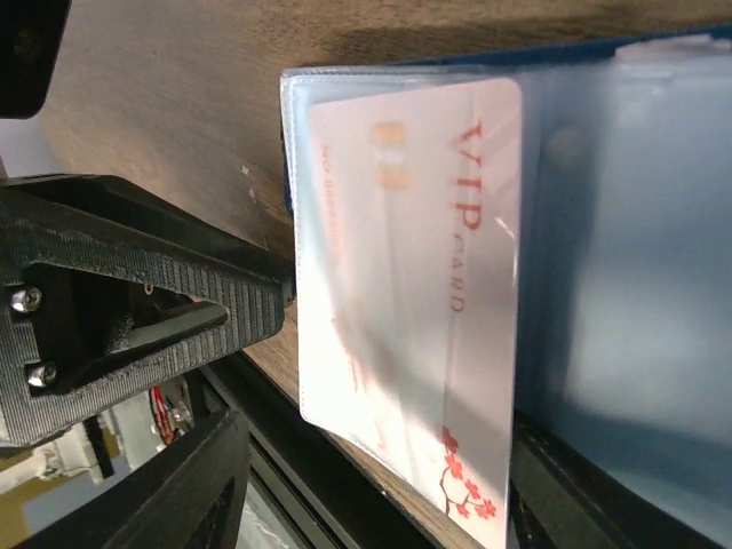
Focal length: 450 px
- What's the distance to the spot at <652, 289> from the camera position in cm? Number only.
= 7.1
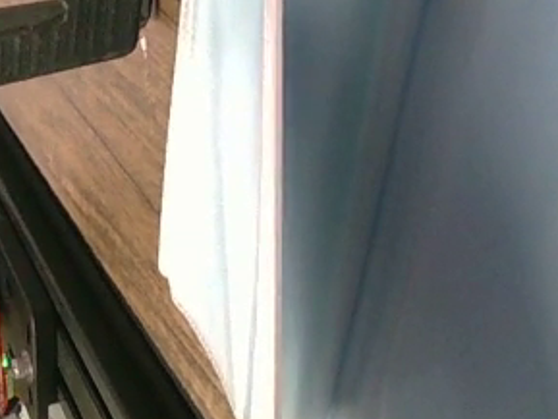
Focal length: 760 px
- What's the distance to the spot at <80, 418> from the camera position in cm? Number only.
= 31.2
